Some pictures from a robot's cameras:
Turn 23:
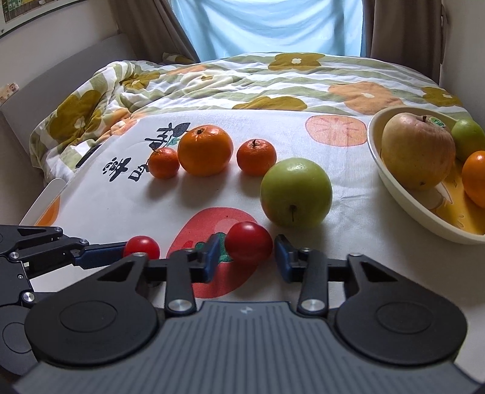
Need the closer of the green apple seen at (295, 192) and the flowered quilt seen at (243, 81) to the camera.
green apple
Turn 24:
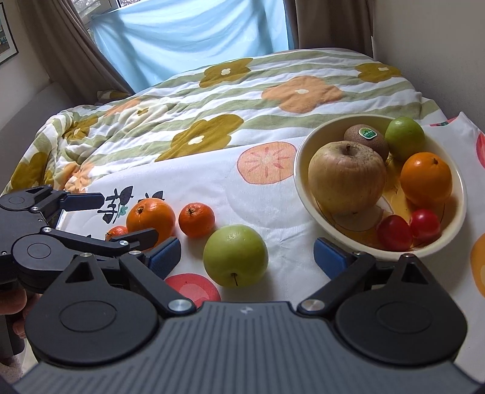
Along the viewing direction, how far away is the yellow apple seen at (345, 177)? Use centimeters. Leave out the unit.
16.7
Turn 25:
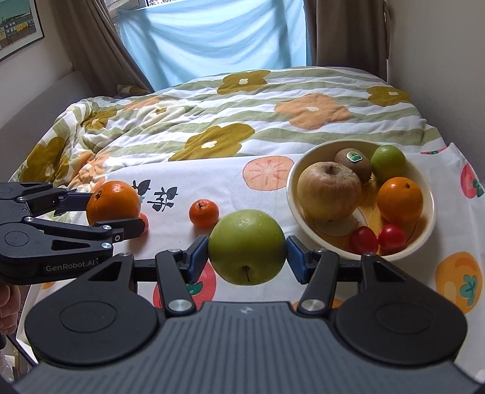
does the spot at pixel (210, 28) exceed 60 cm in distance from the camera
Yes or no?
Yes
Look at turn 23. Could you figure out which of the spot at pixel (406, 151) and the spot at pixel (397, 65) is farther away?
spot at pixel (397, 65)
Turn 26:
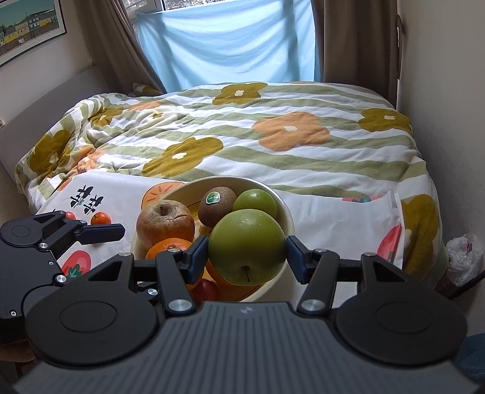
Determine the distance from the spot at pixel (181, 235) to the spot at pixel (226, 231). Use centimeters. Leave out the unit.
12.8
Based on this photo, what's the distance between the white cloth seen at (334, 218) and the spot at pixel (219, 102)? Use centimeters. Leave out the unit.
99.0
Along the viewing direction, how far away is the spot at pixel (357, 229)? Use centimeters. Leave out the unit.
26.0
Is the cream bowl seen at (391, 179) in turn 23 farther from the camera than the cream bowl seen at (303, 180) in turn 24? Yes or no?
No
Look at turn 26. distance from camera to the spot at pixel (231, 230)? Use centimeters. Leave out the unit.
12.6
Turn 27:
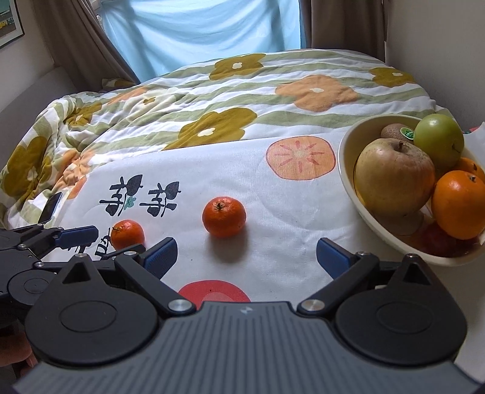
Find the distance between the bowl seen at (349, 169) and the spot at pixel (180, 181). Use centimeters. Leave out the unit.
19.1
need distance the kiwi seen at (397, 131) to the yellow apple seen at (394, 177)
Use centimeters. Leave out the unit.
9.8
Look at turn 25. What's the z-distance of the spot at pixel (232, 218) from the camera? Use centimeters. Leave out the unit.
13.3
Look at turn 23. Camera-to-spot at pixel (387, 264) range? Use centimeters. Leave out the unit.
13.7
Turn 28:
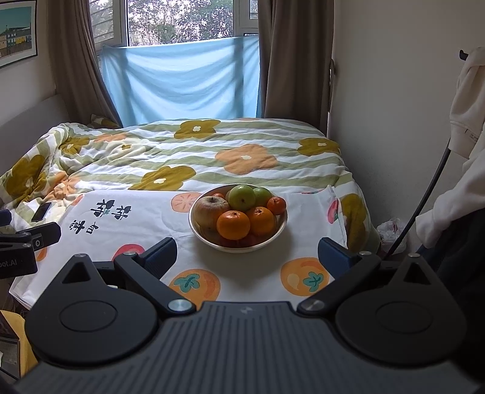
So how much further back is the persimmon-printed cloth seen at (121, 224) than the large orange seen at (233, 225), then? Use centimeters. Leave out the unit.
8.6
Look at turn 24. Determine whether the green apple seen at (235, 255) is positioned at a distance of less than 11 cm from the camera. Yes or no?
No
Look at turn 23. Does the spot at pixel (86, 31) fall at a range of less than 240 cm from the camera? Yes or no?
Yes
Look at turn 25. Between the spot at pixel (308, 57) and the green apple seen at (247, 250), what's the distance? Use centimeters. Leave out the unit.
154.9
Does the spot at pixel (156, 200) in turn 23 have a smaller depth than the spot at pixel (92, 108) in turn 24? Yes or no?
Yes
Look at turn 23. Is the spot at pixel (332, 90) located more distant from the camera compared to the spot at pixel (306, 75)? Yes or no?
No
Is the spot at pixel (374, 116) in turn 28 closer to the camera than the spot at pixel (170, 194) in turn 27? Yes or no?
No
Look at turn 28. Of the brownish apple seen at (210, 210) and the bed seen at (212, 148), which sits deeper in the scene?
bed
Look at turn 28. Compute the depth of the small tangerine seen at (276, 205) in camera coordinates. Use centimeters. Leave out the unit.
44.7
